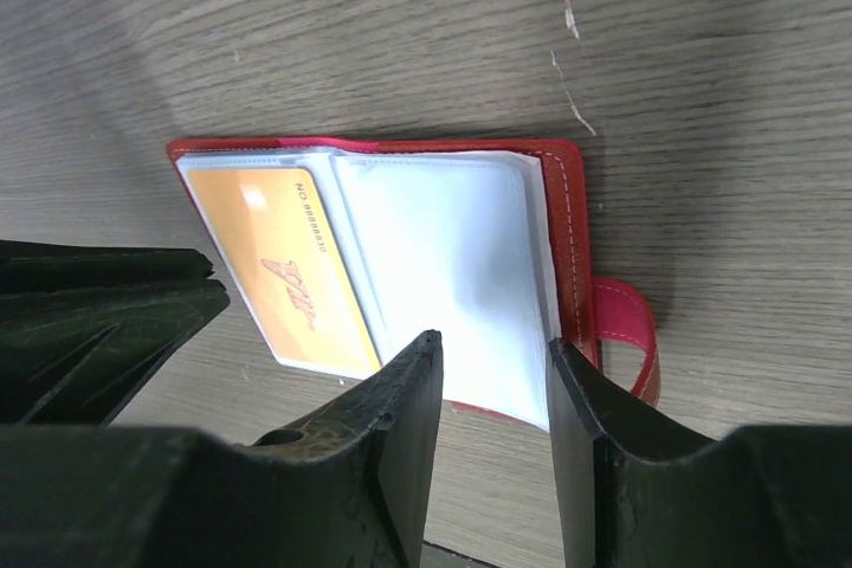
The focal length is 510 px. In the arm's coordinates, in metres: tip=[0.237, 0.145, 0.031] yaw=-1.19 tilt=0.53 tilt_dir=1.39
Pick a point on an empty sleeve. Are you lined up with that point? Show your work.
Empty sleeve: at (449, 260)
Spot straight below the gripper: (503, 329)
Error right in the image ≈ -0.018 m
Error up in the image ≈ 0.019 m
Image right, in the arm's axes = (cos(yaw), sin(yaw)) = (cos(-1.19), sin(-1.19)) = (0.372, -0.928)
Image up, in the arm's axes = (-sin(yaw), cos(yaw)) = (0.928, 0.372)
Move = error right × image right + error up × image up = -0.018 × (0.372, -0.928) + 0.019 × (0.928, 0.372) = (0.011, 0.024) m
Target = tip + move = (0.237, 0.145) + (0.011, 0.024) = (0.248, 0.169) m
Length of the move = √(0.011² + 0.024²) = 0.026 m
Lined up (within 0.02 m)? 0.026 ≥ 0.02, so no
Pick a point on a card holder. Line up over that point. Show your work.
Card holder: at (567, 237)
Spot straight below the gripper: (503, 329)
Error right in the image ≈ 0.017 m
Error up in the image ≈ 0.034 m
Image right, in the arm's axes = (cos(yaw), sin(yaw)) = (cos(-1.19), sin(-1.19)) = (0.372, -0.928)
Image up, in the arm's axes = (-sin(yaw), cos(yaw)) = (0.928, 0.372)
Move = error right × image right + error up × image up = 0.017 × (0.372, -0.928) + 0.034 × (0.928, 0.372) = (0.038, -0.003) m
Target = tip + move = (0.237, 0.145) + (0.038, -0.003) = (0.275, 0.142) m
Length of the move = √(0.038² + (-0.003)²) = 0.038 m
Lined up before the move (within 0.02 m)? 0.038 ≥ 0.02, so no
